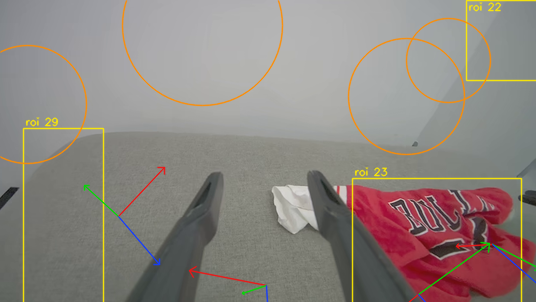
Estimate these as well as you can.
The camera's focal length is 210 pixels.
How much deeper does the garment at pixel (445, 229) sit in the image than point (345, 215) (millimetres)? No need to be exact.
Roughly 191 millimeters.
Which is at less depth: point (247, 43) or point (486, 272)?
Point (486, 272) is nearer.
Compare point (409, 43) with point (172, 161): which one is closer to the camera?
Point (172, 161).
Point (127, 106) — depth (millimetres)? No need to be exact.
Around 501 millimeters.
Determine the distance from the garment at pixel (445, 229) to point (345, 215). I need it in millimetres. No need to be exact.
Roughly 285 millimeters in a straight line.
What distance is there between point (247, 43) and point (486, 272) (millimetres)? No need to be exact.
Estimated: 532 millimeters.
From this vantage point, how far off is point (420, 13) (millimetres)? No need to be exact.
Looks like 501 millimeters.
